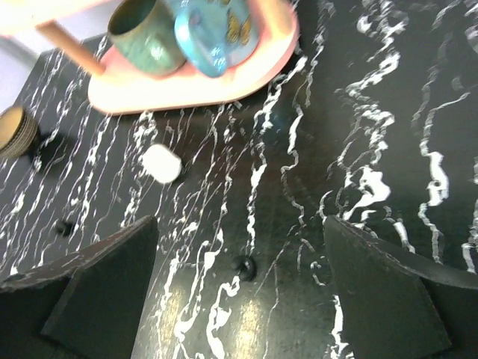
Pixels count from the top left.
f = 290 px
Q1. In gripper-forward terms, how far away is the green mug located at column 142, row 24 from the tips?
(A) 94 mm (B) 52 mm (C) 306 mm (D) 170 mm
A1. C

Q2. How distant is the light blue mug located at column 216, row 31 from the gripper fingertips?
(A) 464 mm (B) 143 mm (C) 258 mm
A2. C

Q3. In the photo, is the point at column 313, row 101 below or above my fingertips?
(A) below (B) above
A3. B

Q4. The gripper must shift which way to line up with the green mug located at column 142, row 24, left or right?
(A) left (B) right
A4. A

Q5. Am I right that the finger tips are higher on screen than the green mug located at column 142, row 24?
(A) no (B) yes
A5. A

